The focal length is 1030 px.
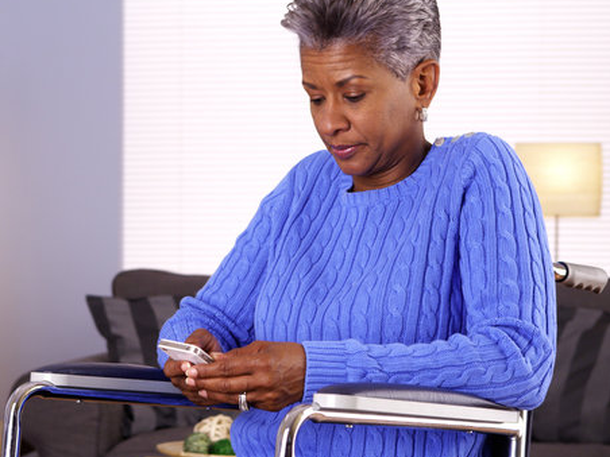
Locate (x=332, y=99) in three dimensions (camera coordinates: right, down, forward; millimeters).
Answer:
(36, -171, 1356)

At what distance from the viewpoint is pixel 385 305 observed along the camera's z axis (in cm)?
135

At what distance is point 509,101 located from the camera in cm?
448

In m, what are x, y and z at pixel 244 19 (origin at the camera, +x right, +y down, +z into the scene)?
(-0.27, -0.94, 4.61)

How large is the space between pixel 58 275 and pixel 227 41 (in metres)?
1.31

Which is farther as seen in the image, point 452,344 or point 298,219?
point 298,219

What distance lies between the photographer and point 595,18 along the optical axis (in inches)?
175

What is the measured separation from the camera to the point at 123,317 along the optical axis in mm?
3424

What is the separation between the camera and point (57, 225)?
4.64 meters

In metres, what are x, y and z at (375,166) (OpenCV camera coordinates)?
(0.10, -0.09, 1.42)

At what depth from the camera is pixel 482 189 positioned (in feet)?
4.39

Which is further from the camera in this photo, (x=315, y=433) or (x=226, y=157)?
(x=226, y=157)

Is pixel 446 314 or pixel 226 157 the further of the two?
pixel 226 157

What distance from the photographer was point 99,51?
4.63 metres

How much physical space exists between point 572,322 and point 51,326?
2.42 meters

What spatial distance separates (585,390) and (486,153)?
1.98 meters

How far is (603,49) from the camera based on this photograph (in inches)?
175

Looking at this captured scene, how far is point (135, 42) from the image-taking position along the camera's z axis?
464cm

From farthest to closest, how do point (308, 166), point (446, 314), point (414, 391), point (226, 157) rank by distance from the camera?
point (226, 157) → point (308, 166) → point (446, 314) → point (414, 391)

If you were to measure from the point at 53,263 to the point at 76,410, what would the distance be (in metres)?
1.66

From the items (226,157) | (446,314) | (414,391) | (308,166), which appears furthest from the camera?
(226,157)

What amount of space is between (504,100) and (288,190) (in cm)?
306

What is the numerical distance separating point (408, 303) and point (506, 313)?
0.14m
